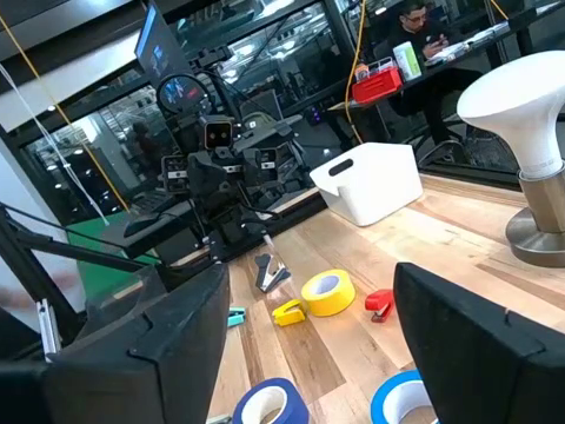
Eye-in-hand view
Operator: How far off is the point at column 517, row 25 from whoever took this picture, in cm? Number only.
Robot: 237.9
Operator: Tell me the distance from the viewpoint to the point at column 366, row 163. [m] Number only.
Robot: 0.743
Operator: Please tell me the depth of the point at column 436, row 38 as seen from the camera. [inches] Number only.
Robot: 109.6
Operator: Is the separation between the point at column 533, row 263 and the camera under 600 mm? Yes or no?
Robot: Yes
